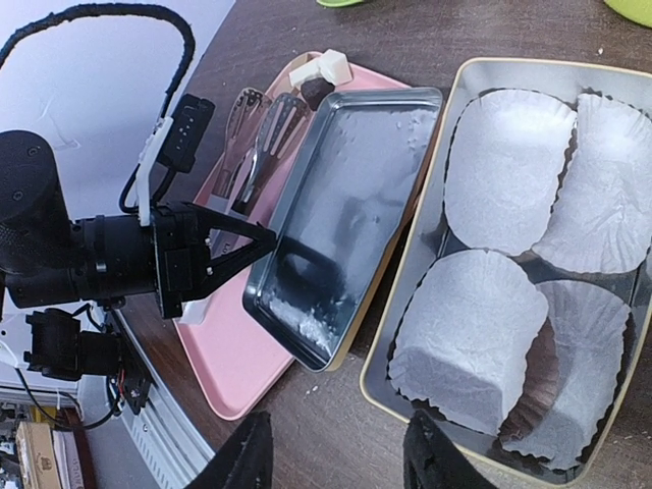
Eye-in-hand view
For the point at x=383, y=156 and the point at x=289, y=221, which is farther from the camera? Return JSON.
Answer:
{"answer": "point at x=289, y=221"}
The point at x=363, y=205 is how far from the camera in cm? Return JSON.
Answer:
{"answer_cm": 23.1}
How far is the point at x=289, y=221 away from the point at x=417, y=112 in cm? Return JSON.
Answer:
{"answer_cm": 12.7}
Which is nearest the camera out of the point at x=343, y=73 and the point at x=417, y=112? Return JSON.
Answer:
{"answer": "point at x=417, y=112"}
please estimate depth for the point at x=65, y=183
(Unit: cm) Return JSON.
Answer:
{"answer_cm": 47.5}
